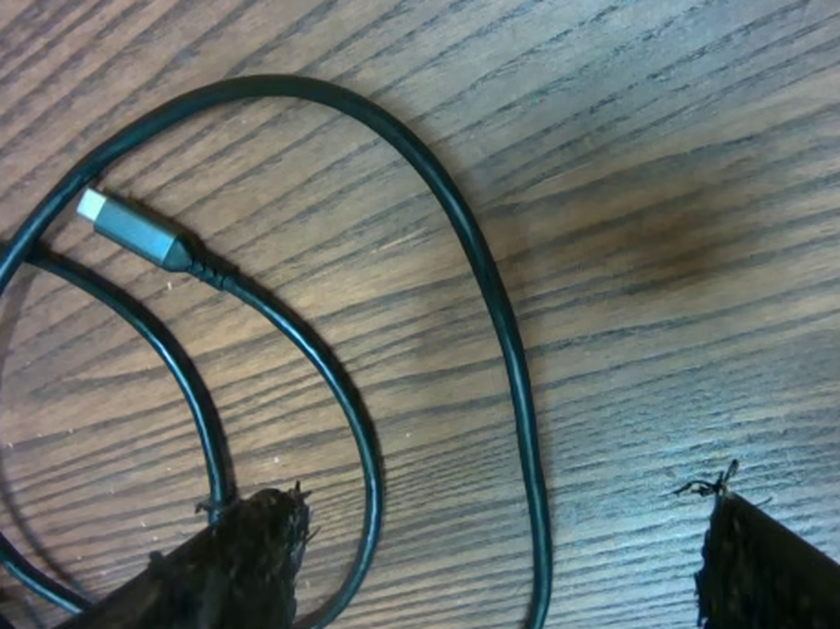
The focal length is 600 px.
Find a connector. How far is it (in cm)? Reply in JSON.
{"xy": [140, 229], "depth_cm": 15.1}
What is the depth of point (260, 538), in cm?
7.7
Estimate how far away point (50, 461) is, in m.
0.182
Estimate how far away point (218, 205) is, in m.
0.152
